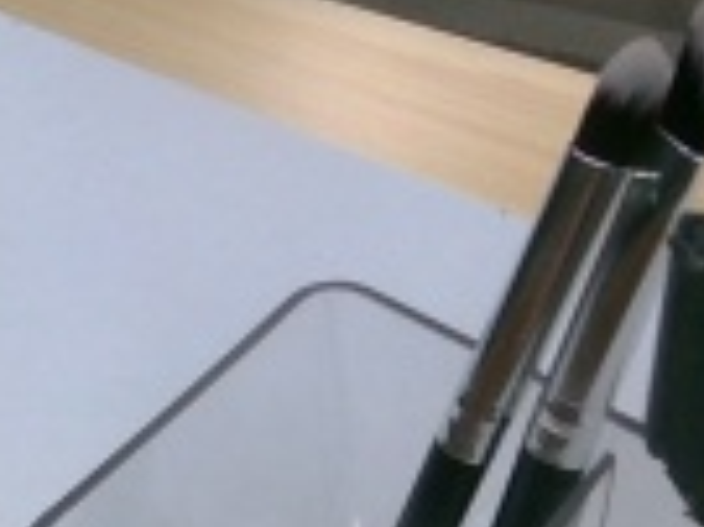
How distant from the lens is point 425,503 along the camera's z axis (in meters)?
0.145

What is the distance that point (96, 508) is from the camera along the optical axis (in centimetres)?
13.3

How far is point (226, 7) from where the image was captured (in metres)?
0.452

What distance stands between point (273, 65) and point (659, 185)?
0.313 meters

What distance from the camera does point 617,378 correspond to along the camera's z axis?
135 millimetres

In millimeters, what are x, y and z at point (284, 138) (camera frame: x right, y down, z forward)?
(-22, -39, 350)

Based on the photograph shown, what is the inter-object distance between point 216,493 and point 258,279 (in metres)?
0.154

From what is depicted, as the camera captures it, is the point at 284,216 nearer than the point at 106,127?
Yes

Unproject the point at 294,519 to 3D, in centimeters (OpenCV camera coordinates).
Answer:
(-0.9, 3.8, 17.1)

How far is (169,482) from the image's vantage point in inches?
5.64

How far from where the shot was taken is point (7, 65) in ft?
1.269

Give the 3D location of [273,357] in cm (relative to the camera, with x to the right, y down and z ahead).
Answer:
(-1.1, 1.2, 15.2)

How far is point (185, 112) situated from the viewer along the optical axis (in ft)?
1.188

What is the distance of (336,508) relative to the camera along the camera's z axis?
0.179 m

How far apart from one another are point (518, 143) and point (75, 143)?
0.467 ft

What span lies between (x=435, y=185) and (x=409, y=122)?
6.4 centimetres

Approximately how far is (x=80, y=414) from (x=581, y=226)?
0.566 ft

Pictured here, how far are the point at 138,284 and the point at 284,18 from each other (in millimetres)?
175

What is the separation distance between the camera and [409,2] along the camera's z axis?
172.9 centimetres
